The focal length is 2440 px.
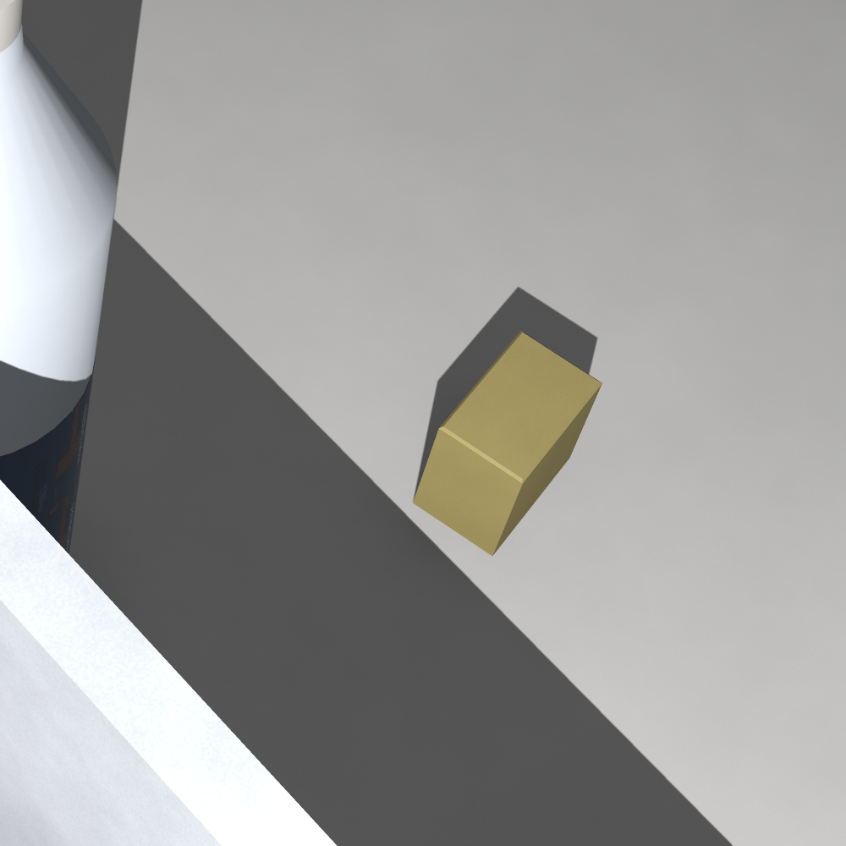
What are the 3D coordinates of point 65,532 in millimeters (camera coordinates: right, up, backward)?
(-115, -35, -788)

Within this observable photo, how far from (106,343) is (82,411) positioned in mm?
193

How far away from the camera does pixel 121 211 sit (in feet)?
3.145

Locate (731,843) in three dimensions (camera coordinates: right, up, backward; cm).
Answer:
(10.8, -14.7, -85.5)

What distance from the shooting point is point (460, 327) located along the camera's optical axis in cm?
95.8

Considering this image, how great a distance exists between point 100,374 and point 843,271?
0.313 m

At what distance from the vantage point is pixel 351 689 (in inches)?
33.90

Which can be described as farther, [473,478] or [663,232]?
[663,232]

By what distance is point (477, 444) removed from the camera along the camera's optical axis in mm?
864

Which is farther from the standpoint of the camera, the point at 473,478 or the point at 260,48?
the point at 260,48

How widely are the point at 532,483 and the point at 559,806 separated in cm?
11.6

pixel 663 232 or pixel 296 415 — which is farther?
pixel 663 232

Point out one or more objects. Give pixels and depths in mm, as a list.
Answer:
- block (506,442): 867 mm

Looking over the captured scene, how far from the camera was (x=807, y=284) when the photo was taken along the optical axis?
1004 mm

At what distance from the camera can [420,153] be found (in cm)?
100.4

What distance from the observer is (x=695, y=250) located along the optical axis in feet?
3.290

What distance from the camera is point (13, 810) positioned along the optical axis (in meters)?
0.634

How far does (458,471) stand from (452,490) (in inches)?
0.49
